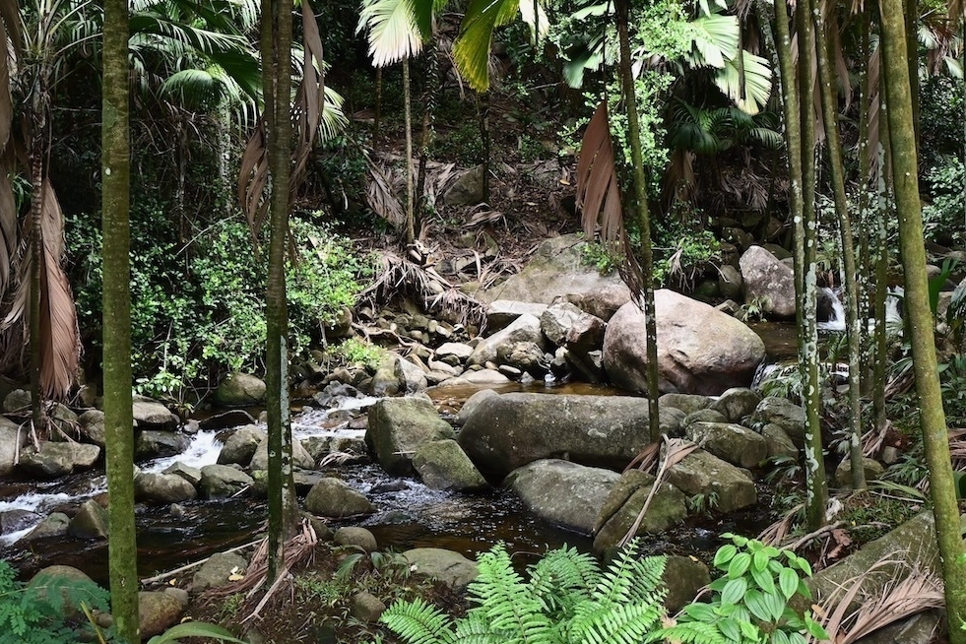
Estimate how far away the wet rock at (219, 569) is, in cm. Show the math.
Opposite edges: (193, 576), (248, 563)
Actual size ≈ 33.0 cm
Apparent size = sqrt((248 - 193)^2 + (576 - 563)^2) = 57 px
Focal length ≈ 800 px
Depth = focal length * actual size / apparent size = 800 * 33.0 / 57 = 463.2 cm
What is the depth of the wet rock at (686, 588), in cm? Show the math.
Opposite edges: (673, 555), (673, 614)
Actual size ≈ 29.2 cm
Apparent size = 614 - 555 = 59 px
Depth = focal length * actual size / apparent size = 800 * 29.2 / 59 = 395.9 cm
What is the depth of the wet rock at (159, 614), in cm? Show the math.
Opposite edges: (145, 591), (146, 639)
Actual size ≈ 24.6 cm
Apparent size = sqrt((146 - 145)^2 + (639 - 591)^2) = 48 px
Depth = focal length * actual size / apparent size = 800 * 24.6 / 48 = 410.0 cm
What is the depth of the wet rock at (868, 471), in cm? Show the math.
Opposite edges: (835, 478), (883, 466)
Actual size ≈ 31.6 cm
Apparent size = sqrt((883 - 835)^2 + (478 - 466)^2) = 49 px
Depth = focal length * actual size / apparent size = 800 * 31.6 / 49 = 515.9 cm
